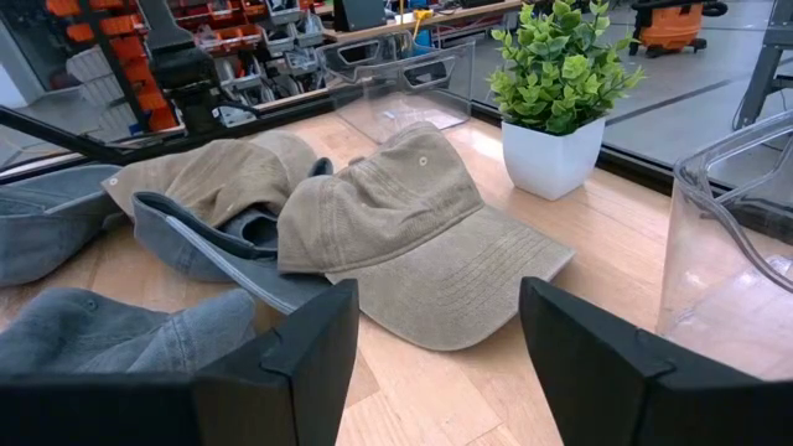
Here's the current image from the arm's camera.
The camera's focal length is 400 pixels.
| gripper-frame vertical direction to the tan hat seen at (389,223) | down |
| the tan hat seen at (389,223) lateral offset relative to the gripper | 1.7 cm to the left |
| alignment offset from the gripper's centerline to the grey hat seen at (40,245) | 34.4 cm to the left / 9.1 cm down |
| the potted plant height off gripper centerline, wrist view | 5.3 cm up |
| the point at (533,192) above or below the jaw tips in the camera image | above |
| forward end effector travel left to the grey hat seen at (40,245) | 24.1 cm |
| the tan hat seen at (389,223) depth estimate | 28.1 cm |
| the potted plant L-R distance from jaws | 11.4 cm to the right |
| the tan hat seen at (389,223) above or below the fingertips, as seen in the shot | above |
